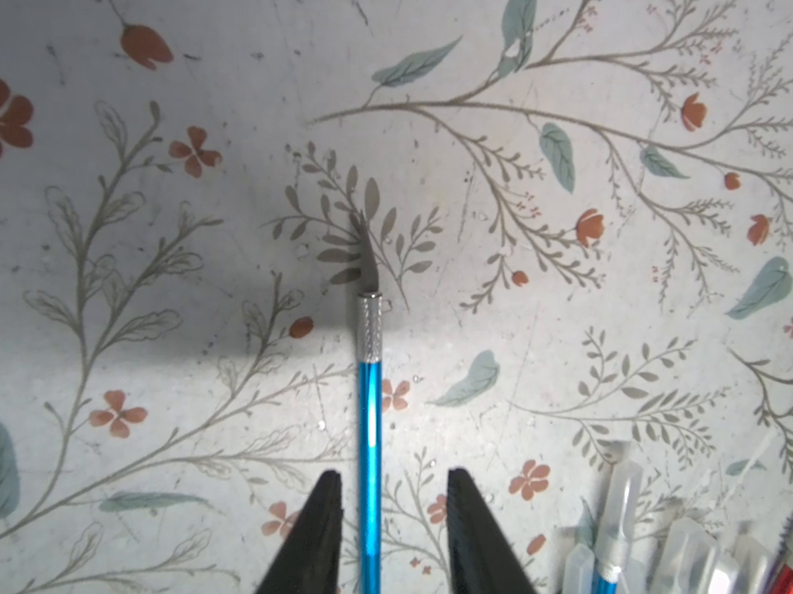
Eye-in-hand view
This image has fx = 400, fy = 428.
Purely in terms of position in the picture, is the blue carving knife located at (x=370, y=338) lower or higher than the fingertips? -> Higher.
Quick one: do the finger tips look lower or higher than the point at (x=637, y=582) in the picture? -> Higher.
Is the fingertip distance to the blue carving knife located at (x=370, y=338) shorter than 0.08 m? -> Yes.
